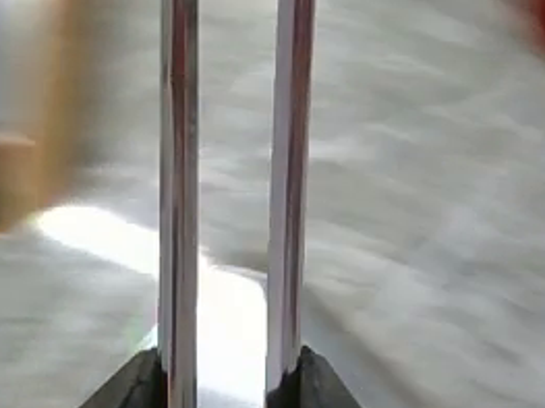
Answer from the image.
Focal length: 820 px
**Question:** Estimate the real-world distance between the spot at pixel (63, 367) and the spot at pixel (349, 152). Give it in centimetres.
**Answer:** 17.5 centimeters

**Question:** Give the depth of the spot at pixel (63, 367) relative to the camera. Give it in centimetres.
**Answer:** 39.5 centimeters

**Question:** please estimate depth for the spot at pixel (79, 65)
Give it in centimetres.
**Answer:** 36.6 centimeters

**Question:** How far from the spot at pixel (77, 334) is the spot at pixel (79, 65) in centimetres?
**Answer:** 12.7 centimeters

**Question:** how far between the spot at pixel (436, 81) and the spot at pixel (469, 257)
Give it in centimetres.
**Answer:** 7.7 centimeters

